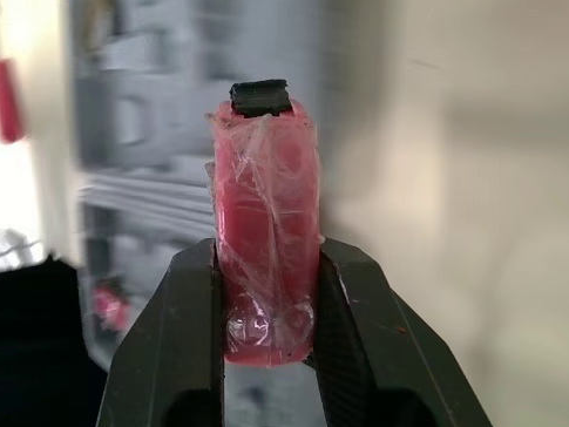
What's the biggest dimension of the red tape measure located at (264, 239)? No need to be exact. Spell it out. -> Five centimetres
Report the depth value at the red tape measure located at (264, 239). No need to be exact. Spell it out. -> Eight centimetres
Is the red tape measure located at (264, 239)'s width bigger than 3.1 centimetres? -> No
